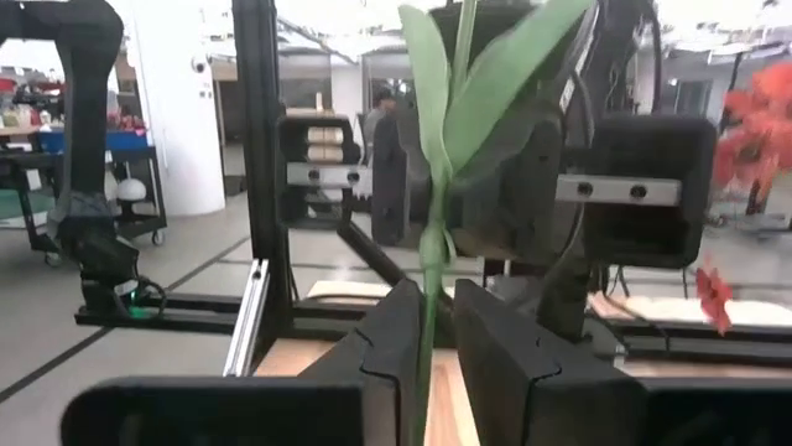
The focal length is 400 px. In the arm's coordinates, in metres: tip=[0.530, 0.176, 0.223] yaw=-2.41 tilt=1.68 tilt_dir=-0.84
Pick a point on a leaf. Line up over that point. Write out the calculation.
Leaf: at (515, 53)
Going straight down, the gripper lands at: (435, 292)
Offset right in the picture ~ 0.019 m
Offset up in the picture ~ 0.018 m
Picture right, in the arm's axes = (cos(yaw), sin(yaw)) = (cos(-2.41), sin(-2.41)) = (-0.744, -0.668)
Picture up, in the arm's axes = (-sin(yaw), cos(yaw)) = (0.668, -0.744)
Move = offset right * picture right + offset up * picture up = 0.019 * (-0.744, -0.668) + 0.018 * (0.668, -0.744) = (-0.002, -0.026) m
Target = tip + move = (0.530, 0.176) + (-0.002, -0.026) = (0.528, 0.150) m
Length of the move = sqrt((-0.002)**2 + (-0.026)**2) = 0.026 m
Lined up before the move (within 0.02 m)? 0.026 >= 0.02, so no
